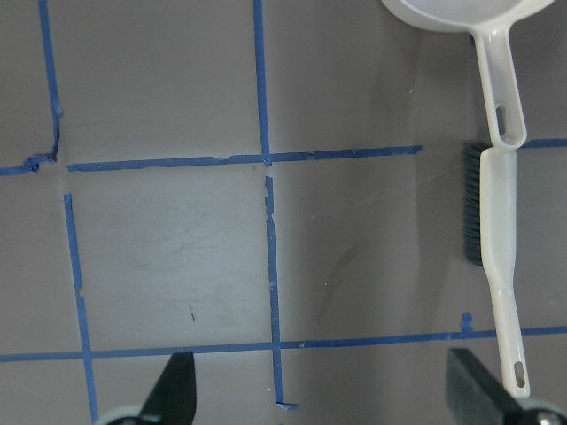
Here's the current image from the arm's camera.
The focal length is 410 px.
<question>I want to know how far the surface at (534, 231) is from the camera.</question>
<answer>Looks like 502 mm.</answer>
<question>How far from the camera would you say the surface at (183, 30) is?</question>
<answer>The depth is 462 mm.</answer>
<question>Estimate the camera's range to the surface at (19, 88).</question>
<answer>470 mm.</answer>
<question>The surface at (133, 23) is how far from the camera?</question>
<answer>About 460 mm from the camera.</answer>
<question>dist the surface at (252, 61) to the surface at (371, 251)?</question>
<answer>It comes to 264 mm.</answer>
